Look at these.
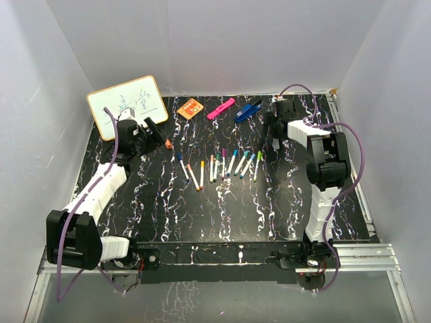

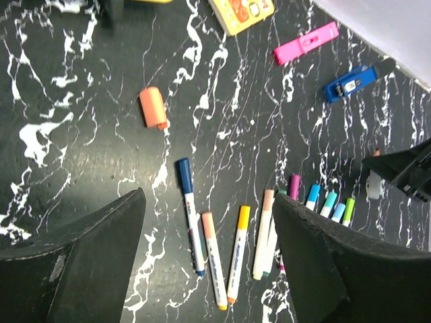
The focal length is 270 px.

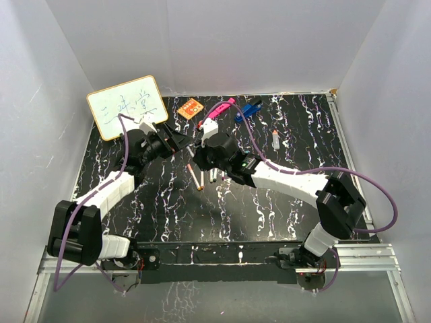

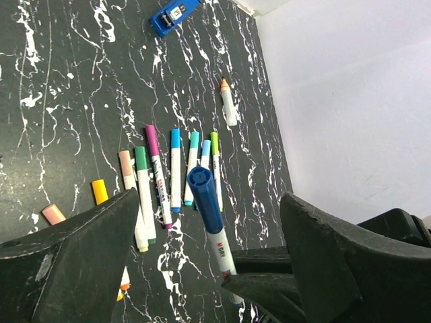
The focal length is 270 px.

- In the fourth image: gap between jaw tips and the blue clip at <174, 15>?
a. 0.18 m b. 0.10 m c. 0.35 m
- c.
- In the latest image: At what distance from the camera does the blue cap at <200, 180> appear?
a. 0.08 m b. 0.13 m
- b.
